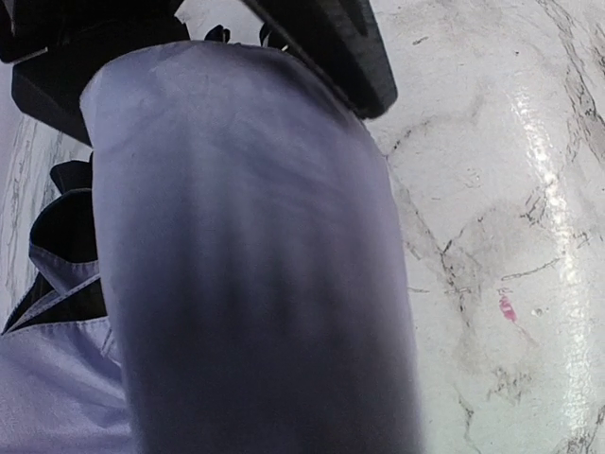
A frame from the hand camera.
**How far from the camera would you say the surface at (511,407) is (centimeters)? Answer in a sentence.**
Along the camera's viewing axis, the surface at (511,407) is 8.3 centimetres out.

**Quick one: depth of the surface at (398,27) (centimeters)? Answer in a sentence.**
The camera is separated from the surface at (398,27) by 12.0 centimetres.

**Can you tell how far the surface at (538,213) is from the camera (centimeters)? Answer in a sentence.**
Looking through the camera, the surface at (538,213) is about 9.0 centimetres away.

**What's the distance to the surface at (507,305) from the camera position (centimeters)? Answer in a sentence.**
Relative to the camera, the surface at (507,305) sits at a depth of 9.0 centimetres.

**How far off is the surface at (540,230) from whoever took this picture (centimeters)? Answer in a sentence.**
In camera coordinates, the surface at (540,230) has a depth of 8.9 centimetres.

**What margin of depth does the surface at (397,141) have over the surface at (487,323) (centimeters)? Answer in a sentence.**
Measured from the camera, the surface at (397,141) sits behind the surface at (487,323) by 2.1 centimetres.

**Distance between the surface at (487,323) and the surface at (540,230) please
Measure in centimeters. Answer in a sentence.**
In the real scene, the surface at (487,323) and the surface at (540,230) are separated by 3.7 centimetres, point to point.

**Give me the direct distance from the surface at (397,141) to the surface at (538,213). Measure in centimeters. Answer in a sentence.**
The Euclidean distance from the surface at (397,141) to the surface at (538,213) measures 5.8 centimetres.

